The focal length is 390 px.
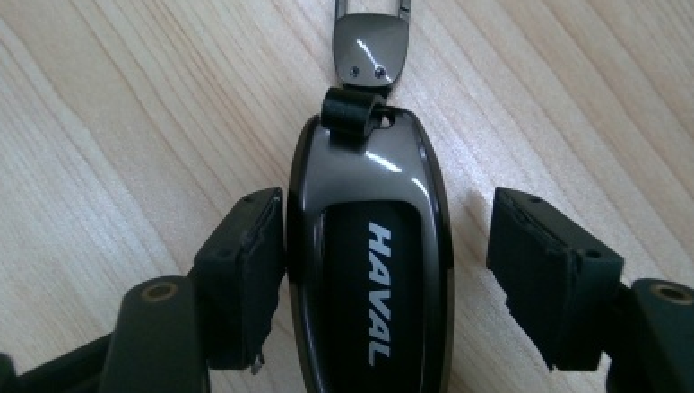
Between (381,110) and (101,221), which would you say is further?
(101,221)

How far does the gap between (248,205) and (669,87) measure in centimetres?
12.3

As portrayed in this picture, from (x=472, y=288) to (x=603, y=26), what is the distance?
3.38 inches

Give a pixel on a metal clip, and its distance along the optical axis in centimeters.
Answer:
(370, 47), 10.6 centimeters

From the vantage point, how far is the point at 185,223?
0.376 ft

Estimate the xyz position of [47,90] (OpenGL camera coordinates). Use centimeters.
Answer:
(-9.0, 3.2, -11.7)

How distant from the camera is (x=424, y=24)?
0.373 feet

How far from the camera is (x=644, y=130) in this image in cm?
11.1

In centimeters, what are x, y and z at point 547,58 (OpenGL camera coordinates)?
(5.9, 4.0, -11.2)

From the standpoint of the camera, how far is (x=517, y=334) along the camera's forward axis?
11.0 cm

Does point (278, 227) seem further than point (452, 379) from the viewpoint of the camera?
No

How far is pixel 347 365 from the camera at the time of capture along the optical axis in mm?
84

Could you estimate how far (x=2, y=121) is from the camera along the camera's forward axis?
0.117 metres

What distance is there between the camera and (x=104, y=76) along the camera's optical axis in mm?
117

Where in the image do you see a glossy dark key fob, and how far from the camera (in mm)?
(370,248), 82 mm

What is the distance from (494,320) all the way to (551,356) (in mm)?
41

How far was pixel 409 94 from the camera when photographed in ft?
0.371

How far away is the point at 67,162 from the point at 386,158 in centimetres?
9.8

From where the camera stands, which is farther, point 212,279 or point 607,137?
point 607,137
